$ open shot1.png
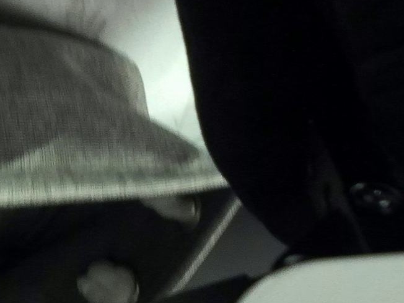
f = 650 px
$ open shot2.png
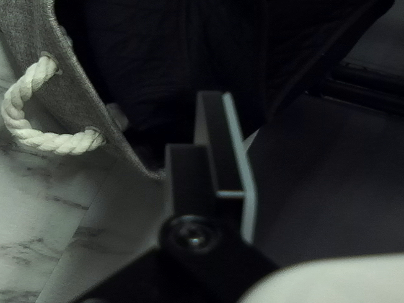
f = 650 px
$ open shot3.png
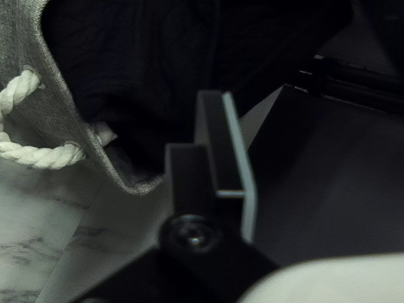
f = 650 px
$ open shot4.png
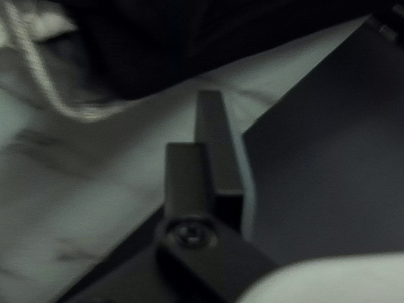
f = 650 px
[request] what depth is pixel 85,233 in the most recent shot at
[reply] 564mm.
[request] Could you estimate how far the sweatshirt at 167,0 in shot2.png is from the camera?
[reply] 483mm.
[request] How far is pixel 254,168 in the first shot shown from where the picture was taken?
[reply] 151mm.
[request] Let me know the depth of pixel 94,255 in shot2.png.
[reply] 674mm.
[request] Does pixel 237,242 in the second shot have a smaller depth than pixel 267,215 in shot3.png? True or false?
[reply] True.
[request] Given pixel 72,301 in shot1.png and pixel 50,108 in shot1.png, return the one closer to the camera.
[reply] Pixel 50,108 in shot1.png.
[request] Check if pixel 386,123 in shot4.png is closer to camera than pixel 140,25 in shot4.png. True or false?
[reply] False.
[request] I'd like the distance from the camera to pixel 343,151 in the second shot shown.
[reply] 727mm.
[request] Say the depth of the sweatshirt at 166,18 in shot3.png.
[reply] 486mm.
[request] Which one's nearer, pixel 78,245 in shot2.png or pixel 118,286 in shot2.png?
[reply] Pixel 118,286 in shot2.png.
